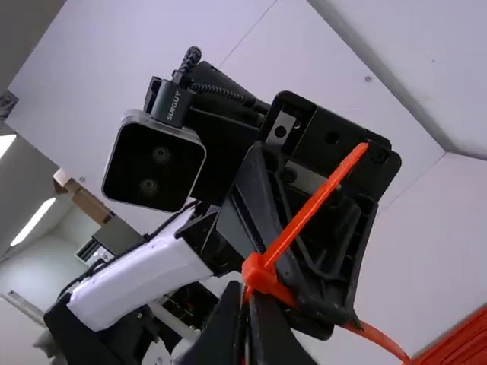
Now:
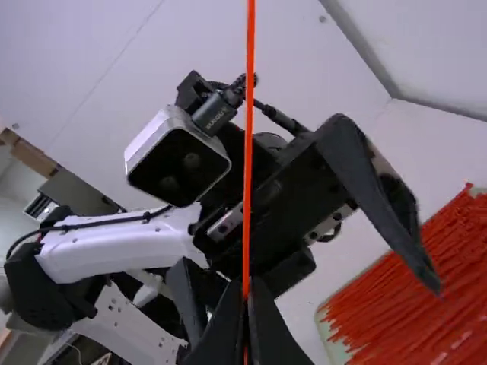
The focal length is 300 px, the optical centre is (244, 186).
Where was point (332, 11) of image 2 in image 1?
[377, 72]
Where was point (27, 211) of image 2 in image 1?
[78, 254]
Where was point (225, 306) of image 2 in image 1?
on the gripper
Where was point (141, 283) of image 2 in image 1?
[181, 337]
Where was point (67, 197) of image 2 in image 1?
[113, 242]
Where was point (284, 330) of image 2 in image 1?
on the gripper
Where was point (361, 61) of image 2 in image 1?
[410, 117]
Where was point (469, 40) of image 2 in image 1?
out of view
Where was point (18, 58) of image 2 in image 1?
[92, 120]
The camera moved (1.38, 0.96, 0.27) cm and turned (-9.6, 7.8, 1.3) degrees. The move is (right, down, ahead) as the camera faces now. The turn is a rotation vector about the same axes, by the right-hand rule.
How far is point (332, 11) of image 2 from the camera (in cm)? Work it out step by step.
In image 1: (377, 72)
Lens distortion: small
Corrected for the turn = (377, 72) rotated by (9.6, -7.8, -1.3) degrees = (336, 15)
Disparity in x = 336 − 332 = 4 px, too small to triangulate
Estimated depth ≈ 74.0 cm
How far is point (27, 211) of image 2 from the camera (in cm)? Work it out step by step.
In image 1: (78, 254)
Lens distortion: small
Corrected for the turn = (78, 254) rotated by (9.6, -7.8, -1.3) degrees = (26, 211)
Disparity in x = 26 − 27 = -1 px, too small to triangulate
Estimated depth ≈ 523.6 cm
